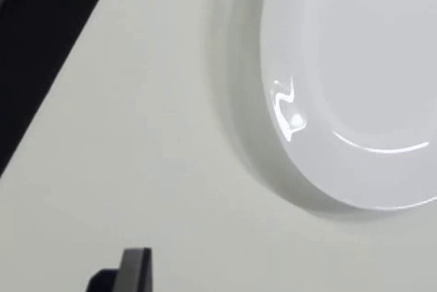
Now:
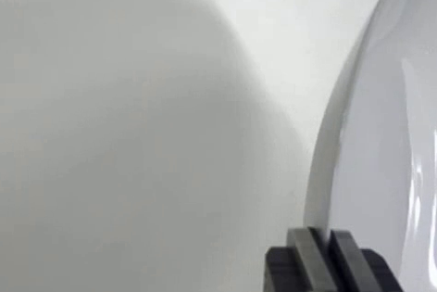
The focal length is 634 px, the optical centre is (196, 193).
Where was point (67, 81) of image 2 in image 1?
[155, 179]
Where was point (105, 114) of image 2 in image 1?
[194, 194]
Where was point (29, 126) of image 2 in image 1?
[131, 222]
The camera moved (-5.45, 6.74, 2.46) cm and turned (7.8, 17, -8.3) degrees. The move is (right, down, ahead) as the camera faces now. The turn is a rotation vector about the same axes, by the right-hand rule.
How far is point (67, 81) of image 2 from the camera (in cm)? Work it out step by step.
In image 1: (155, 179)
Lens distortion: small
Corrected for the turn = (155, 179) rotated by (-7.8, -17, 8.3) degrees = (-48, 247)
Disparity in y = 247 - 81 = 166 px
Pixels from centre = 247 - 193 = 54 px
Depth = (focal length · move down - pixels from centre · move ahead) / disparity = (634 · 6.74 - 54 · 2.46) / 166 = (4273.16 - 132.84) / 166 = 4140.32 / 166 = 24.9 cm
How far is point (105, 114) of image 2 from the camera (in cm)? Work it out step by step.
In image 1: (194, 194)
Lens distortion: small
Corrected for the turn = (194, 194) rotated by (-7.8, -17, 8.3) degrees = (-7, 269)
Disparity in y = 269 - 114 = 155 px
Pixels from centre = 269 - 193 = 76 px
Depth = (focal length · move down - pixels from centre · move ahead) / disparity = (634 · 6.74 - 76 · 2.46) / 155 = (4273.16 - 186.96) / 155 = 4086.2 / 155 = 26.4 cm
